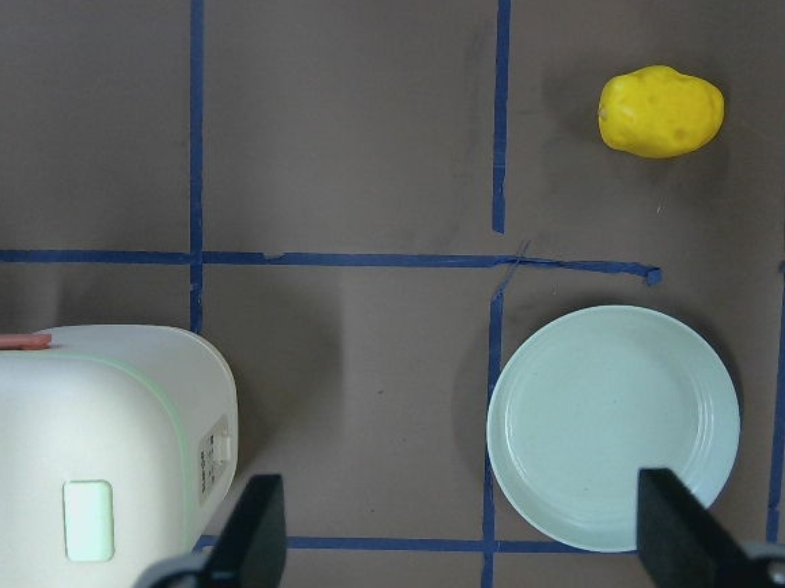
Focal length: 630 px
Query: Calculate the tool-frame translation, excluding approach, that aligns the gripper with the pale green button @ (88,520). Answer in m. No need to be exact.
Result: left: 0.18 metres, then down: 0.10 metres
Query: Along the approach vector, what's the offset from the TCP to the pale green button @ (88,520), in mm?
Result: 164 millimetres
